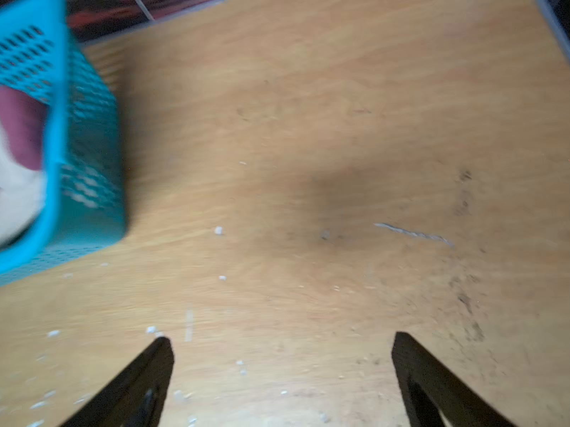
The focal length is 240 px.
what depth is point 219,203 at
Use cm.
25.9

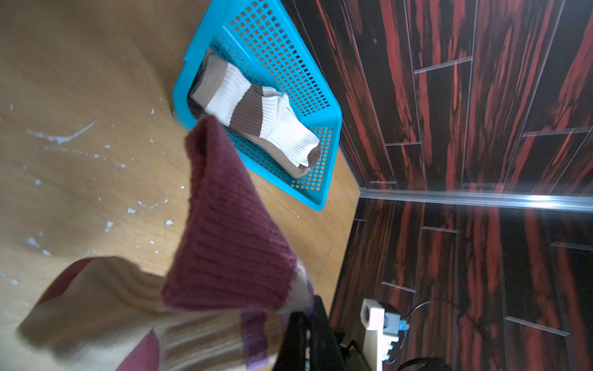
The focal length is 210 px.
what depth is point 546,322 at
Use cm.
55.7

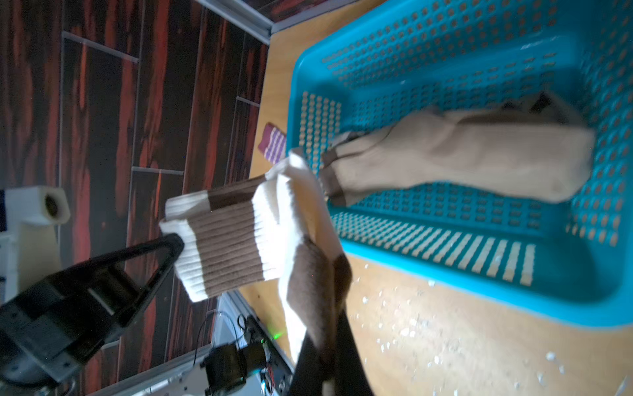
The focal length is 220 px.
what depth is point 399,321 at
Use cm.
32.1

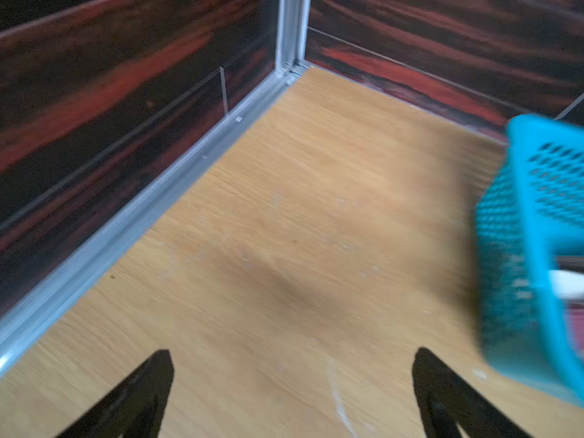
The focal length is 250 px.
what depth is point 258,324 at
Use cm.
23.3

